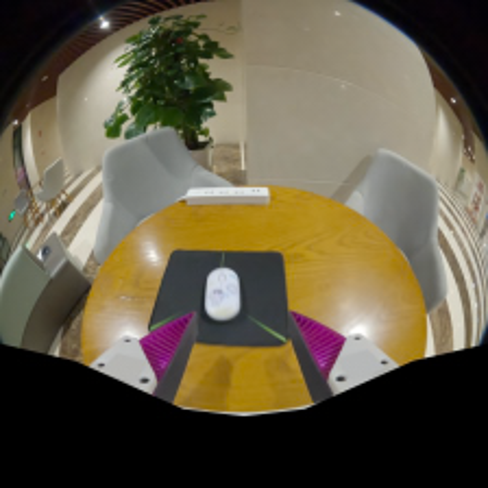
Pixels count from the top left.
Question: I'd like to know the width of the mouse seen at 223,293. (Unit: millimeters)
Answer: 56

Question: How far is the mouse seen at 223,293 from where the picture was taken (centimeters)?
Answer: 31.6

